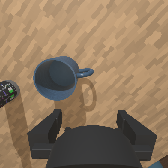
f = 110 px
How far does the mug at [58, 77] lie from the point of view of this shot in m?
Approx. 0.30m.
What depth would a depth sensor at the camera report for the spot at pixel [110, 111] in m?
Approx. 0.33m.
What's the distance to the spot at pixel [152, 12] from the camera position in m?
Approx. 0.25m.
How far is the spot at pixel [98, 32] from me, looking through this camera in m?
Approx. 0.27m.
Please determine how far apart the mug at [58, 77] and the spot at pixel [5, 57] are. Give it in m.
Approx. 0.15m.
